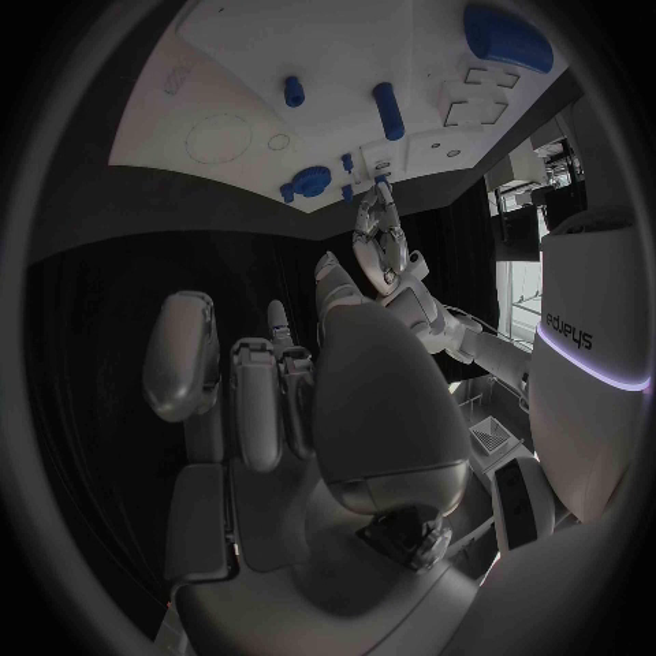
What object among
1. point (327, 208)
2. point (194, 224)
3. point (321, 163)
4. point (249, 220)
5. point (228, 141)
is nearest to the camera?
point (228, 141)

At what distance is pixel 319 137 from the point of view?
14.3 centimetres

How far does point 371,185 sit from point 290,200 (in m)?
0.177

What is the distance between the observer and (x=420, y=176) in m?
0.303

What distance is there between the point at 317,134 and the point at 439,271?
1.419 metres

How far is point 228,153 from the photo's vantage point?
14.1cm

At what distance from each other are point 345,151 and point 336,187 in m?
0.112

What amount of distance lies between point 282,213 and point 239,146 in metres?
0.240

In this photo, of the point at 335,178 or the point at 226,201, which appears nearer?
the point at 226,201

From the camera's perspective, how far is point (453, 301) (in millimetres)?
1238

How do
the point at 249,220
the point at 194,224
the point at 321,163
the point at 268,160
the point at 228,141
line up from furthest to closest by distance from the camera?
the point at 249,220, the point at 194,224, the point at 321,163, the point at 268,160, the point at 228,141

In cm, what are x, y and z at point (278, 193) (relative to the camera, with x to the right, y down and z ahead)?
(-7.1, -17.3, 26.5)

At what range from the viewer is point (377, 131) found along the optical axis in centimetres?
16.6

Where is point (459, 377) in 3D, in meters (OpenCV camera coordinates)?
(1.159, 0.343, 1.279)

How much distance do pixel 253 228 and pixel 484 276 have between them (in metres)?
1.620

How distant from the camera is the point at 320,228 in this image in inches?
23.81

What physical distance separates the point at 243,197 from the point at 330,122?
17.4 centimetres

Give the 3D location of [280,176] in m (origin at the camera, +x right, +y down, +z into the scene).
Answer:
(-0.058, -0.168, 0.222)

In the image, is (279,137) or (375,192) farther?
(375,192)

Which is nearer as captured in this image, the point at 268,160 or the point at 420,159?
the point at 268,160

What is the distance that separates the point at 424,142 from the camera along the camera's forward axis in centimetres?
17.6

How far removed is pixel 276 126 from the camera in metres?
0.130

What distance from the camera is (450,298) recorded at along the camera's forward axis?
1242 mm
